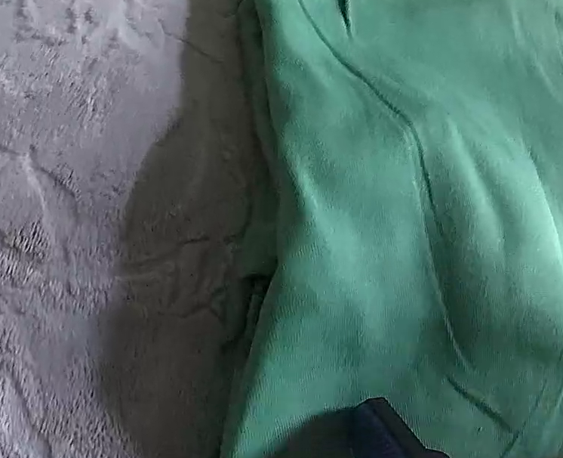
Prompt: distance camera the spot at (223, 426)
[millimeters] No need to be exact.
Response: Measured from the camera, the spot at (223, 426) is 98 millimetres away.

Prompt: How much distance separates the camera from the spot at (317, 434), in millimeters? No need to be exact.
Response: From the viewpoint of this photo, the spot at (317, 434) is 97 millimetres away.

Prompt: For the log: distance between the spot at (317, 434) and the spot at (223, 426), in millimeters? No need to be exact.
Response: The spot at (223, 426) lies at a distance from the spot at (317, 434) of about 22 millimetres.

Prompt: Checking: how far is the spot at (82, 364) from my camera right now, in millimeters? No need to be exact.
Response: The camera is separated from the spot at (82, 364) by 92 millimetres.

